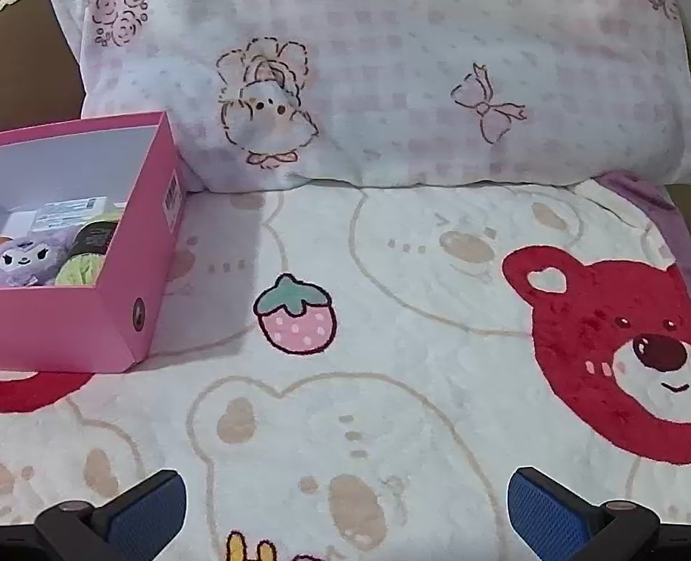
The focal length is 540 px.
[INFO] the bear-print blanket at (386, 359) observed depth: 40.3 centimetres
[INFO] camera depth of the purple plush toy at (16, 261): 40.1 centimetres
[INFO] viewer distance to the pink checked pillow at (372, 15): 47.3 centimetres
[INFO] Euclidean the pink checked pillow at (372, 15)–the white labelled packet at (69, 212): 34.8 centimetres
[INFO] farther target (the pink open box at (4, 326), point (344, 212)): point (344, 212)
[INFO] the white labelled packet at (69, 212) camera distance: 49.3 centimetres
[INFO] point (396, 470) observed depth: 34.0 centimetres
